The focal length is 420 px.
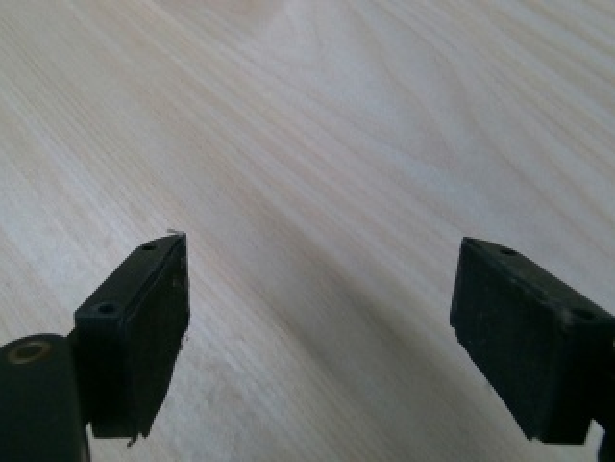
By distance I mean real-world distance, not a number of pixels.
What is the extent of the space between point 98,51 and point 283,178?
92mm

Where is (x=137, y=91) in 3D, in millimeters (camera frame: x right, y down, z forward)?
(-65, -54, 156)

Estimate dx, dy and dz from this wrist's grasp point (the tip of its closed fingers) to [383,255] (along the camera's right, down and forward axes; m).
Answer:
(0.024, 0.002, 0.028)

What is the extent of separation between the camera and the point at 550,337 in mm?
70

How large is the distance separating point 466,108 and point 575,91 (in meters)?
0.04

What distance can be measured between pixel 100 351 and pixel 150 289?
0.044 ft

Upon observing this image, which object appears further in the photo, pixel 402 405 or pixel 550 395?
pixel 402 405

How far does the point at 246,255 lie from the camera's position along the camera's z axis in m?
0.14

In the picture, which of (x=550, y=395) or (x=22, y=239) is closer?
(x=550, y=395)

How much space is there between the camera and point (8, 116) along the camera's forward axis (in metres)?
0.16

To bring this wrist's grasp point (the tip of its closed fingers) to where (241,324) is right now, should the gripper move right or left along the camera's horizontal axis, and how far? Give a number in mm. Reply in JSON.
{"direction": "left", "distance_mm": 24}

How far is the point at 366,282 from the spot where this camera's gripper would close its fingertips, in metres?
0.03

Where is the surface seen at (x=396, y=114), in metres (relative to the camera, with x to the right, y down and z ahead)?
(0.031, -0.040, 0.146)

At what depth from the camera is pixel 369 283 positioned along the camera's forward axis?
140 mm

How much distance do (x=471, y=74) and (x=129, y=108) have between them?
4.90 inches

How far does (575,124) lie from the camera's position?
141mm

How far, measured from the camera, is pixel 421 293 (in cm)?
13.8

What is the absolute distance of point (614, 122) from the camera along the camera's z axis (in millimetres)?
141

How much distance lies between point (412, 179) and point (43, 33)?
0.16 meters

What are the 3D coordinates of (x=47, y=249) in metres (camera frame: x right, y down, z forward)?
(-0.098, 0.007, 0.150)

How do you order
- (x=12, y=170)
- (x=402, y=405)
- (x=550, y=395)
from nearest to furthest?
1. (x=550, y=395)
2. (x=402, y=405)
3. (x=12, y=170)

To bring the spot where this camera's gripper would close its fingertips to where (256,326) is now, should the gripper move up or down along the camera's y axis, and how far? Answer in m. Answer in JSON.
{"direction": "down", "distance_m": 0.026}

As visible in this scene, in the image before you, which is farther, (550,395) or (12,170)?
(12,170)

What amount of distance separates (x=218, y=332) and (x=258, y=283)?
0.84 inches

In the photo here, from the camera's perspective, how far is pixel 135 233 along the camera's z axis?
0.487 feet

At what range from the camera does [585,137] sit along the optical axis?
0.461 feet

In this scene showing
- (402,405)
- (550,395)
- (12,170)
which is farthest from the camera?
(12,170)
